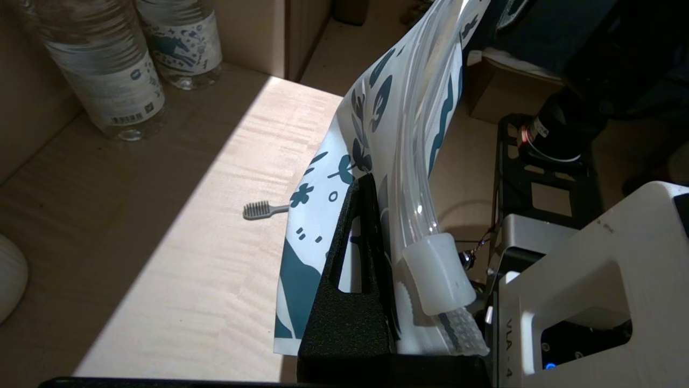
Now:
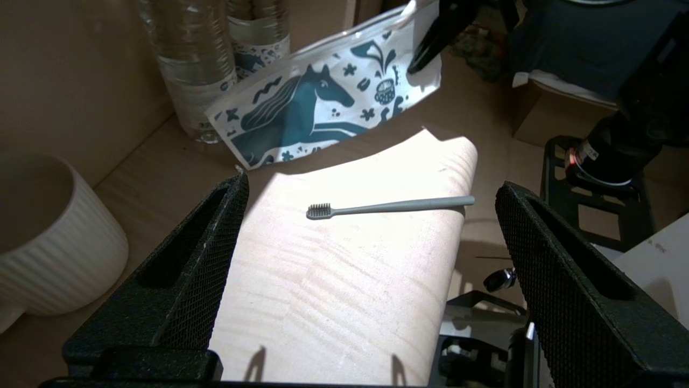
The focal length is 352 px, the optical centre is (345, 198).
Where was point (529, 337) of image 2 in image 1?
[488, 322]
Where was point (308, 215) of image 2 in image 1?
[244, 216]
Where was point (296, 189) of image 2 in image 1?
[232, 187]
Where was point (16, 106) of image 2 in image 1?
out of view
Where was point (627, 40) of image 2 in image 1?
[572, 16]
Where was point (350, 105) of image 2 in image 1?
moved
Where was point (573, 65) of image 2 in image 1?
[523, 42]
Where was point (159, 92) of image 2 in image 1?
[62, 84]
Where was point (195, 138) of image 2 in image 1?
[111, 136]
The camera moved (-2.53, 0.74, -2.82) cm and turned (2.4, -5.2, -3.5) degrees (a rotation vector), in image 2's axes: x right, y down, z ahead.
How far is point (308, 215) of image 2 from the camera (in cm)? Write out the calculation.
In image 1: (244, 216)
Lens distortion: small
With the camera's turn undone = (244, 216) rotated by (-2.4, 5.2, 3.5) degrees = (276, 225)
Disparity in x = 276 - 308 = -32 px
Pixels from centre = 276 - 345 = -69 px
Depth = (focal length · move right - pixels from centre · move ahead) / disparity = (352 · (-2.53) - (-69) · (-2.82)) / (-32) = (-890.56 - 194.58) / (-32) = -1085.14 / (-32) = 33.9 cm
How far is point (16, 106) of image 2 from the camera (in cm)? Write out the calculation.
In image 1: out of view, so can't triangulate
Depth ≈ 26.1 cm
